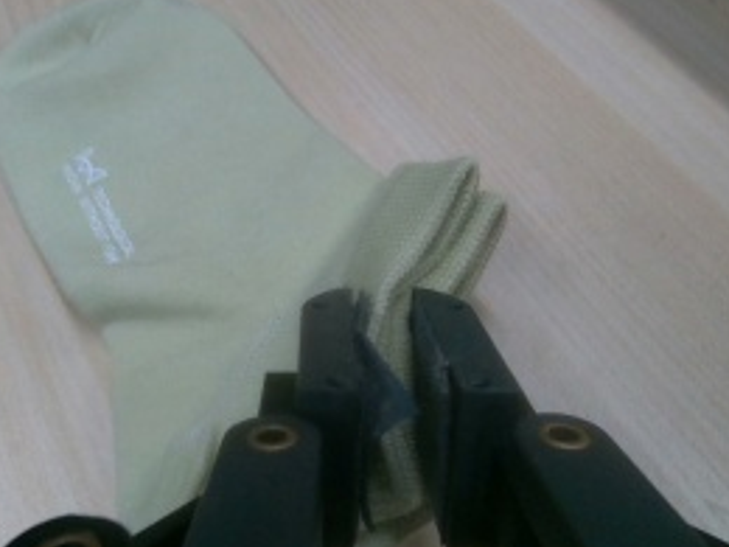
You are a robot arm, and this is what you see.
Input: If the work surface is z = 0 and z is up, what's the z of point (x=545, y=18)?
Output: ~0.0 centimeters
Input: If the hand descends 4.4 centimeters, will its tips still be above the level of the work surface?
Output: no
